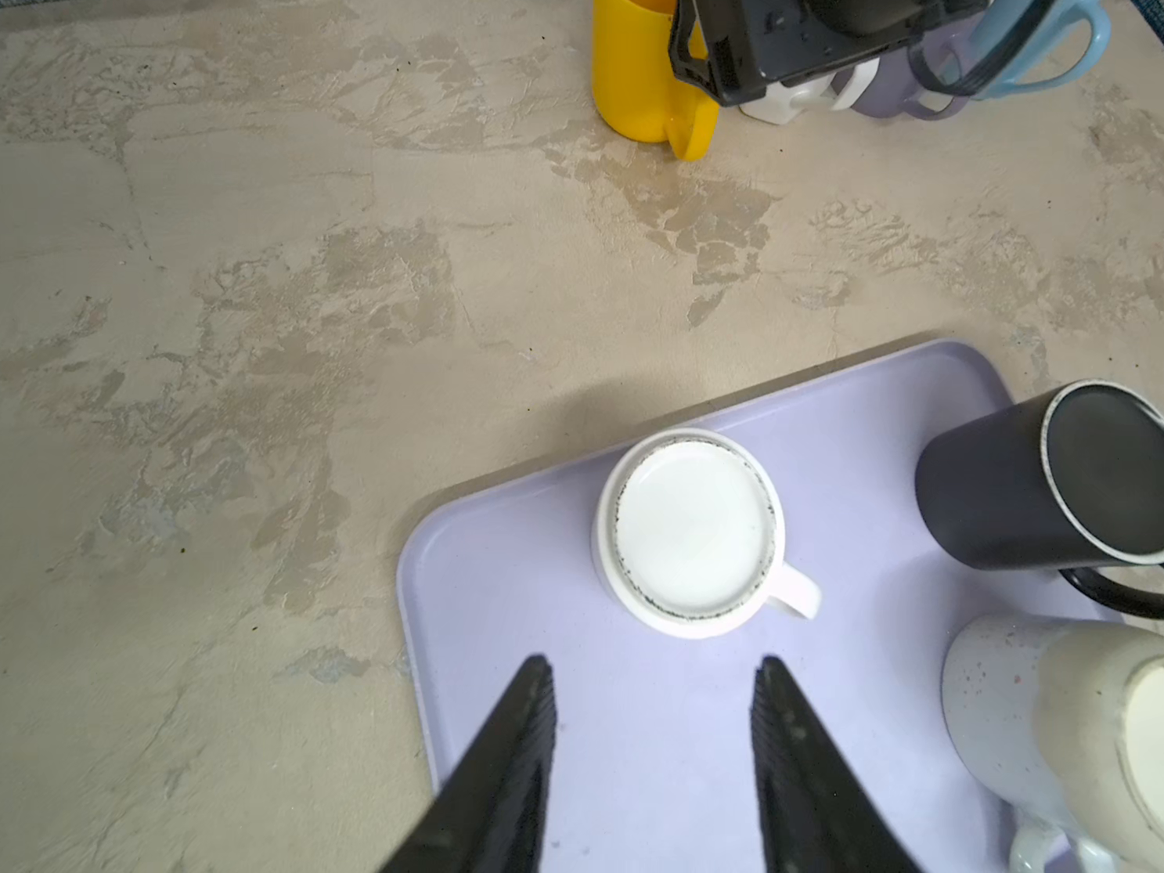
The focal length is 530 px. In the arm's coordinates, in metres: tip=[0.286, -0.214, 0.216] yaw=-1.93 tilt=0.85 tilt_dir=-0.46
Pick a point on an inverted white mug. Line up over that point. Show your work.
Inverted white mug: at (690, 531)
Going straight down, the gripper lands at: (608, 640)
Error right in the image: about 0.029 m
Error up in the image: about 0.042 m
Image right, in the arm's axes = (cos(yaw), sin(yaw)) = (cos(-1.93), sin(-1.93)) = (-0.352, -0.936)
Image up, in the arm's axes = (-sin(yaw), cos(yaw)) = (0.936, -0.352)
Move = error right * image right + error up * image up = 0.029 * (-0.352, -0.936) + 0.042 * (0.936, -0.352) = (0.029, -0.042) m
Target = tip + move = (0.286, -0.214) + (0.029, -0.042) = (0.315, -0.256) m
Length of the move = sqrt(0.029^2 + (-0.042)^2) = 0.051 m
Already lined up (within 0.02 m)? 0.051 >= 0.02, so no
